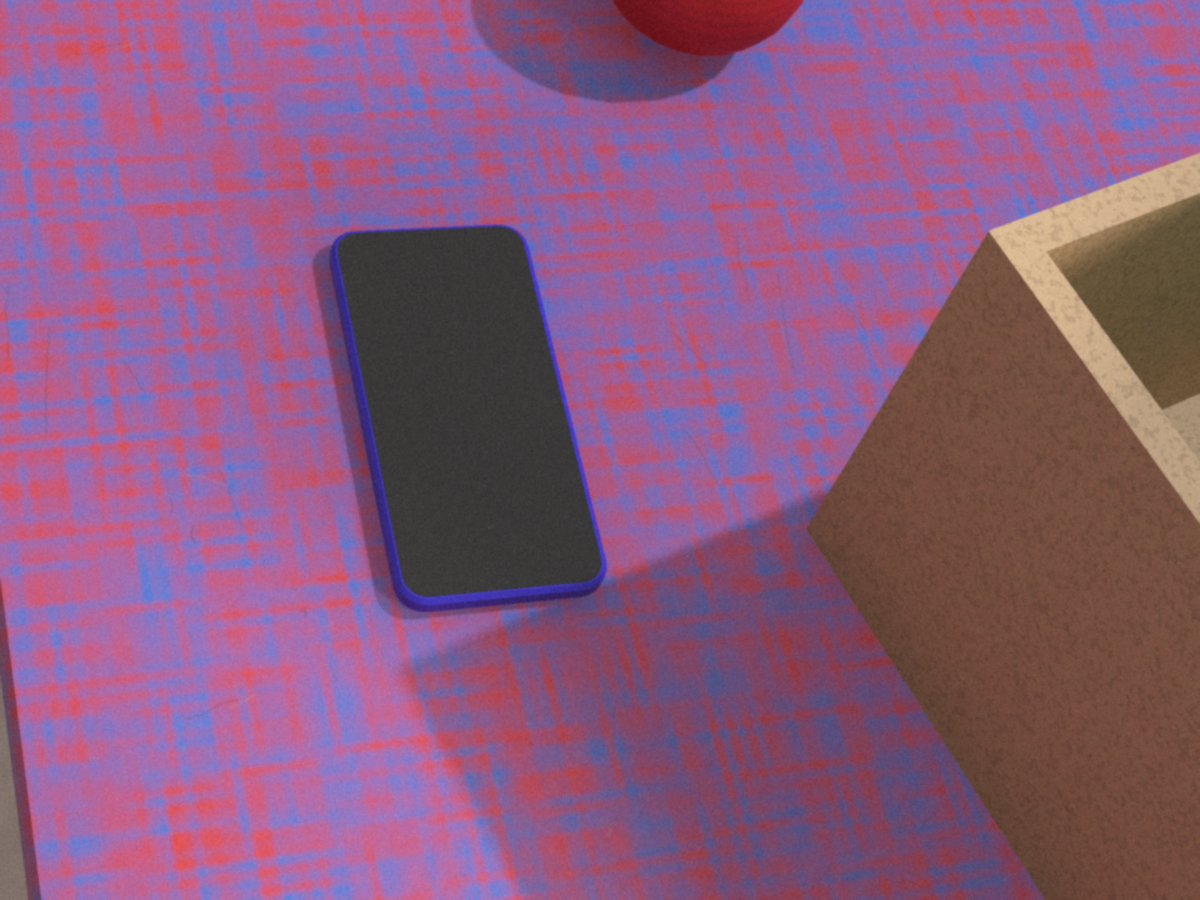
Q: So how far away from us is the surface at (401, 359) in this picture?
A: 76.7 cm
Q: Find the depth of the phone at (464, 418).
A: 76.1 cm
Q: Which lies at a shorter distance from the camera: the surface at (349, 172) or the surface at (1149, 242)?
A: the surface at (1149, 242)
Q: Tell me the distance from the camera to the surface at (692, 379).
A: 80.0 cm
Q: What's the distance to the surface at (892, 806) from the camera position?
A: 73.2 cm
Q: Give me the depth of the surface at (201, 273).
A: 77.7 cm
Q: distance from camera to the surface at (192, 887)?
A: 66.7 cm
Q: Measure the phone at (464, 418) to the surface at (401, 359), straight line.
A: 3.0 cm
